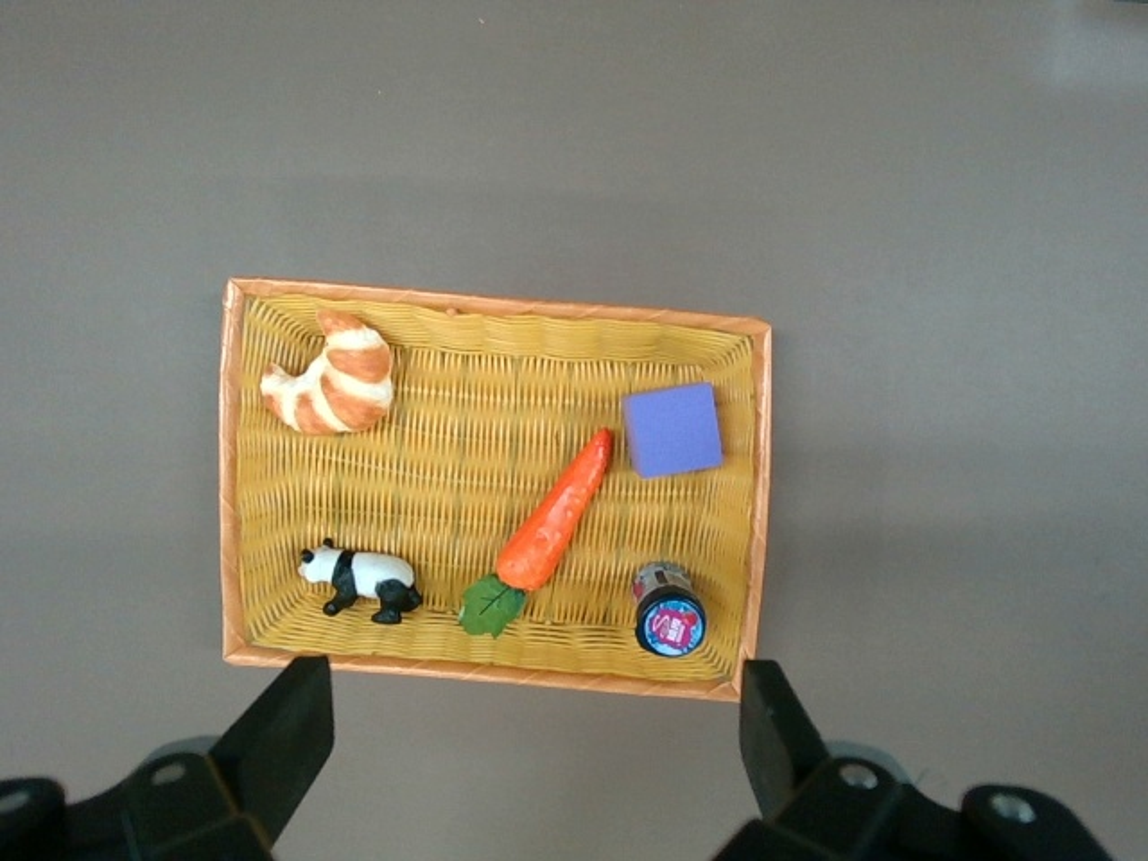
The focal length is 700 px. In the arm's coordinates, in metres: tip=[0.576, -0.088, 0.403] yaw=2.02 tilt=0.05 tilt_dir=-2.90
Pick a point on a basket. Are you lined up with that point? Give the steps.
Basket: pixel (508, 384)
Spot straight below the gripper: (562, 502)
Offset right in the image ≈ -0.042 m
Offset up in the image ≈ 0.092 m
Image right, in the arm's axes = (cos(yaw), sin(yaw)) = (cos(2.02), sin(2.02)) = (-0.434, 0.901)
Image up, in the arm's axes = (-sin(yaw), cos(yaw)) = (-0.901, -0.434)
Move = offset right · image right + offset up · image up = -0.042 · (-0.434, 0.901) + 0.092 · (-0.901, -0.434) = (-0.065, -0.078) m
Target = tip + move = (0.576, -0.088) + (-0.065, -0.078) = (0.511, -0.166) m
Distance to move = √((-0.065)² + (-0.078)²) = 0.102 m
Lined up (within 0.02 m)? 0.102 ≥ 0.02, so no
